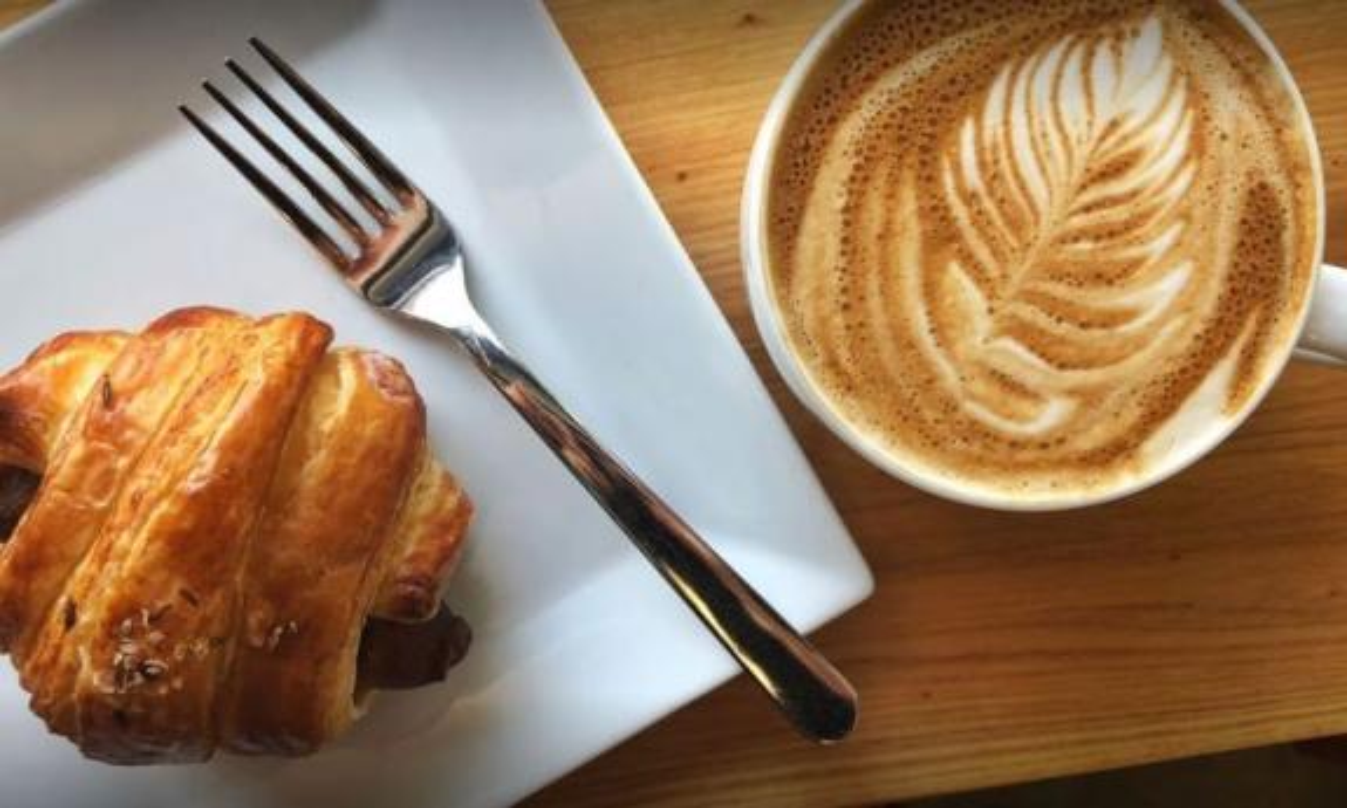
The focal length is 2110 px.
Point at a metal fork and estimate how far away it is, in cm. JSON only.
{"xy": [446, 305], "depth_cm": 42.9}
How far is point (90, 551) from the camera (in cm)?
38.7
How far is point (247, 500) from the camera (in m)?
0.384
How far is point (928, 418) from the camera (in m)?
0.402
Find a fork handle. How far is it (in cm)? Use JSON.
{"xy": [682, 556], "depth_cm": 41.0}
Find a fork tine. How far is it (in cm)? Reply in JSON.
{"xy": [291, 167], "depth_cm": 42.2}
